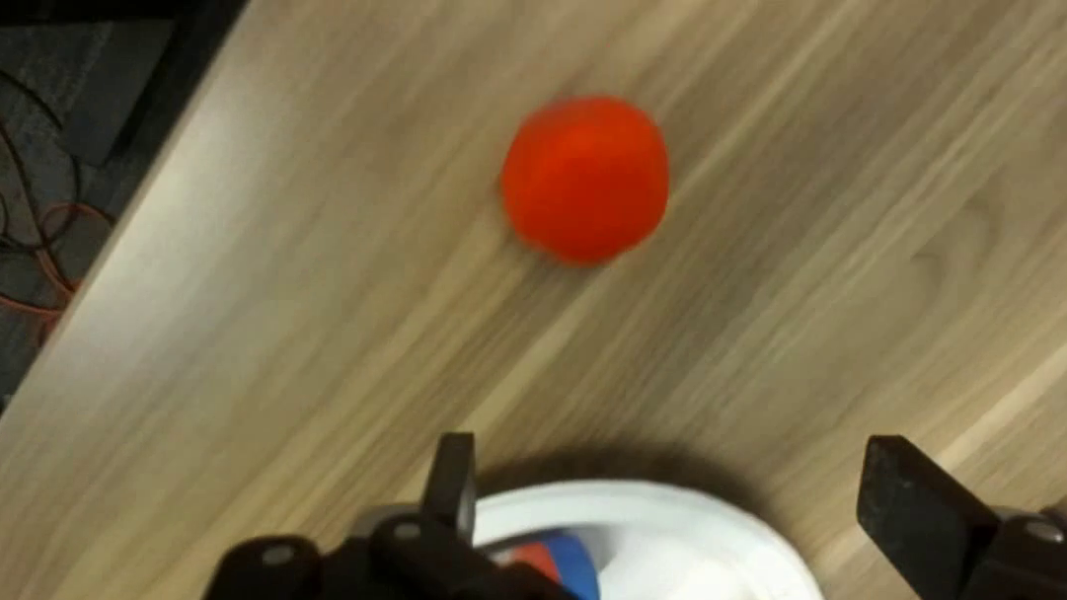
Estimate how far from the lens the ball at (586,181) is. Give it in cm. 17.7cm
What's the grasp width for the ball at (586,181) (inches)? 1.8in
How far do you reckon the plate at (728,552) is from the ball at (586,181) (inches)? 6.2in
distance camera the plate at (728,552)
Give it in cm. 26.9cm
